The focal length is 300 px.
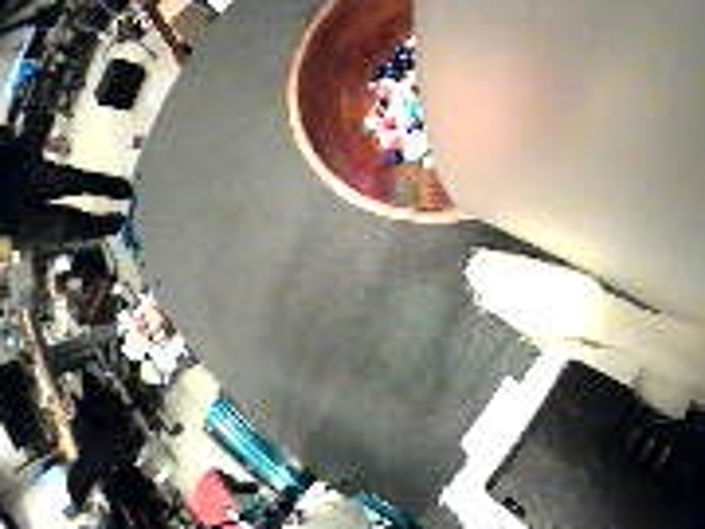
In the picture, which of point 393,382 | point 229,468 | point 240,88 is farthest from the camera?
point 229,468

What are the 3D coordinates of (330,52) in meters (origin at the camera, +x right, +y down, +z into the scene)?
(-0.025, -0.148, 0.197)

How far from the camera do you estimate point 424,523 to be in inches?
11.13

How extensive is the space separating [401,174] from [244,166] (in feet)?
0.687

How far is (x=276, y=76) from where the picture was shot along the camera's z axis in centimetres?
31.3

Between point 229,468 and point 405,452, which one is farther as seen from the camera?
point 229,468

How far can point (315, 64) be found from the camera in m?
0.192

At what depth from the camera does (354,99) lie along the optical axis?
8.59 inches

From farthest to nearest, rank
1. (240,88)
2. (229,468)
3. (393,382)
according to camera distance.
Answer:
1. (229,468)
2. (240,88)
3. (393,382)

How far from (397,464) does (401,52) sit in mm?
391

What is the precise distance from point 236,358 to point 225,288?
8.4cm

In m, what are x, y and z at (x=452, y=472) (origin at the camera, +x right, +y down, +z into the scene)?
(0.091, 0.219, 0.260)

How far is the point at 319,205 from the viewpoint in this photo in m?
0.297

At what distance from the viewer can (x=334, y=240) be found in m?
0.292

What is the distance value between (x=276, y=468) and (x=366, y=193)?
563 mm

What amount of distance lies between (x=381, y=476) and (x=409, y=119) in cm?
35.7

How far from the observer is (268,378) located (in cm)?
34.6

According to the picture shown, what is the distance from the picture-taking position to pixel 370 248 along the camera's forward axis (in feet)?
0.909

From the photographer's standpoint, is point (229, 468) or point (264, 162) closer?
point (264, 162)

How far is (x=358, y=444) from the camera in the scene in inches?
12.03

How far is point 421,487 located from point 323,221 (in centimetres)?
30.4

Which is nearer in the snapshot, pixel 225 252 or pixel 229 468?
pixel 225 252

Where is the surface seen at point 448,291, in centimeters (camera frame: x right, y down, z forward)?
(8.0, 2.3, 24.8)
